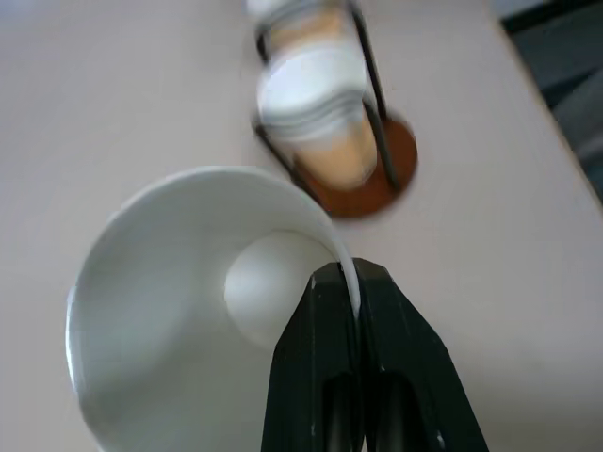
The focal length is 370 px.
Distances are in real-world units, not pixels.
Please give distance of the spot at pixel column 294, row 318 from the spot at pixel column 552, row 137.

approximately 27.2 cm

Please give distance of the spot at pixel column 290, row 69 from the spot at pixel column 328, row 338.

approximately 19.1 cm

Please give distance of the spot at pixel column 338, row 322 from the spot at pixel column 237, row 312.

approximately 8.5 cm

